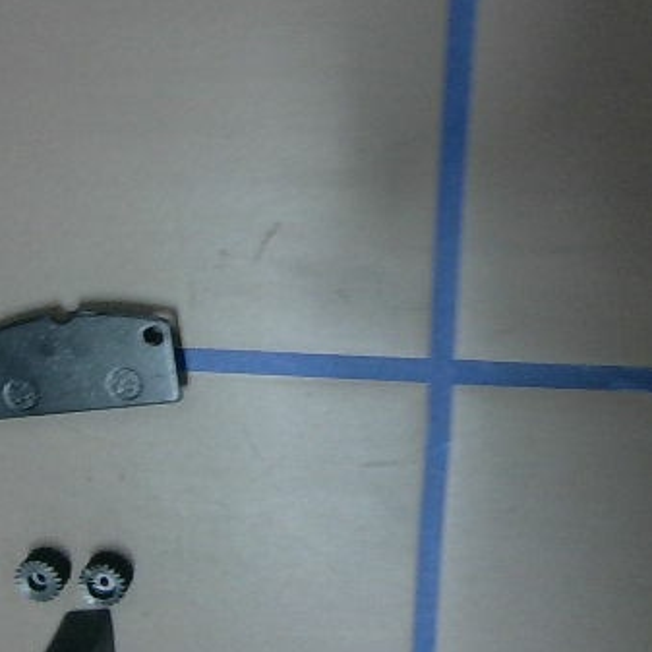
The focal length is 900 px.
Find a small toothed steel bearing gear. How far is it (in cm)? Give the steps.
Location: (43, 571)
Edges: (16, 574), (68, 574)
Size in pixels = 68 - 16 = 52 px
Physical size ≈ 2.2 cm
Depth = focal length × physical size / size in pixels = 900 × 2.2 / 52 = 38.1 cm
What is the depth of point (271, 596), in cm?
39.1
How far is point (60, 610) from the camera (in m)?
0.407
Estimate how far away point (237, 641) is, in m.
0.399
